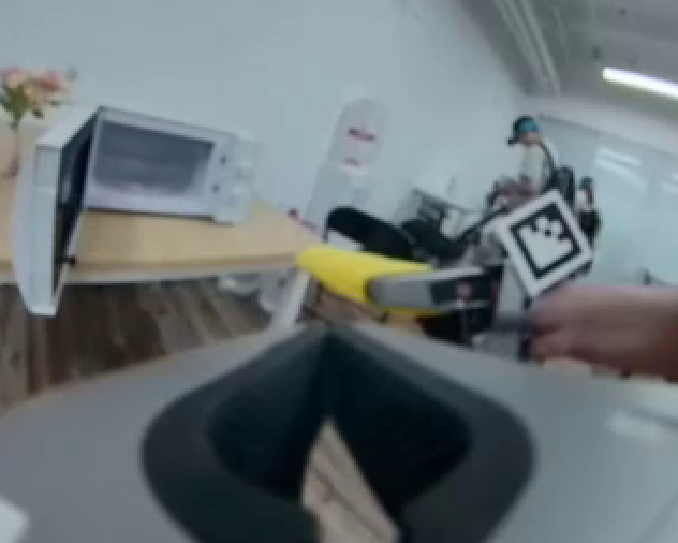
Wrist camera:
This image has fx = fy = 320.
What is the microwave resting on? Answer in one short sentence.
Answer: The microwave is on a light wooden tabletop.
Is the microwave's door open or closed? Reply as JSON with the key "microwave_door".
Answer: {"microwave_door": "open"}
Give me the range from the camera to the spot at pixel [314, 69]. In m, please. Leave out the unit.
Answer: 1.73
Based on this photo, what's the distance between the microwave at pixel [149, 164] and the spot at pixel [350, 271], in m? Leave out the unit.
Answer: 0.71
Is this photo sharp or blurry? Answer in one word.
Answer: Blurry
Tell me how far into the scene the microwave at pixel [149, 164] sits, measured from the camera. In m, please. Leave out the unit.
Answer: 0.73
The spot at pixel [350, 271] is how far from the camera, in m? Leave out the unit.
Answer: 0.31
